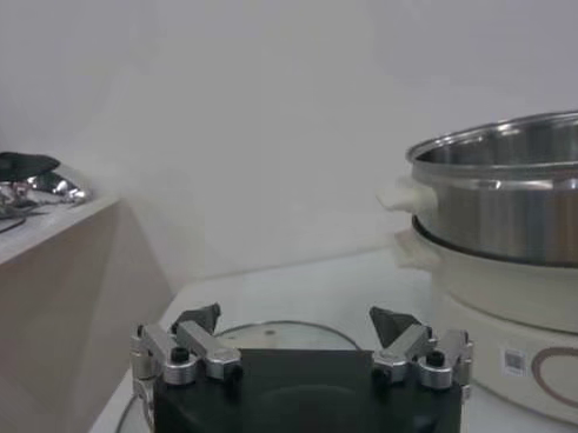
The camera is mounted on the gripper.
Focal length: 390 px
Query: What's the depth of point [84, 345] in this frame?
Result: 30.0 in
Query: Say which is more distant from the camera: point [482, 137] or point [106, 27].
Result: Point [106, 27]
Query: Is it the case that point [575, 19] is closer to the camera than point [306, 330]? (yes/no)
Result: No
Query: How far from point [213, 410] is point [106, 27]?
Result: 26.9 in
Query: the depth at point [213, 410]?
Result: 5.2 in
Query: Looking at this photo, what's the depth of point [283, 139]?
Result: 26.2 in
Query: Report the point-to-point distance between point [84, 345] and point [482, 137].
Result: 31.1 in
